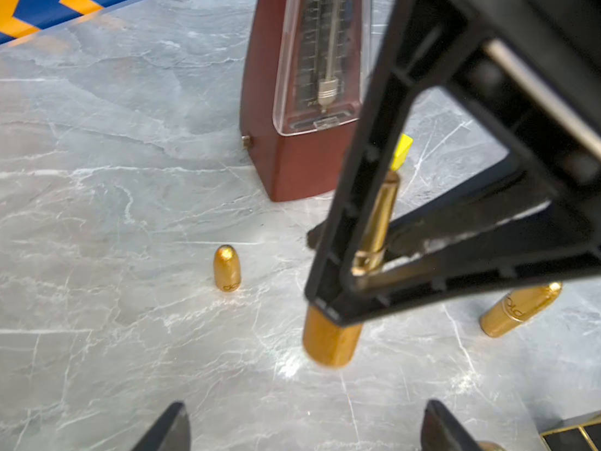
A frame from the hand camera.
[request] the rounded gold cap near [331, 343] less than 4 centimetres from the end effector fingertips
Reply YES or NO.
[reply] YES
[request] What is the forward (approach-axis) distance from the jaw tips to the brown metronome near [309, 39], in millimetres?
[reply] Approximately 203 millimetres.
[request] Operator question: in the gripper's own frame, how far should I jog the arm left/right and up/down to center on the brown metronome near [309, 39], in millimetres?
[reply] 2 millimetres to the right, then 73 millimetres up.
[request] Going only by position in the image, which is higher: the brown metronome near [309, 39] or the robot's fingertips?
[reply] The brown metronome near [309, 39].
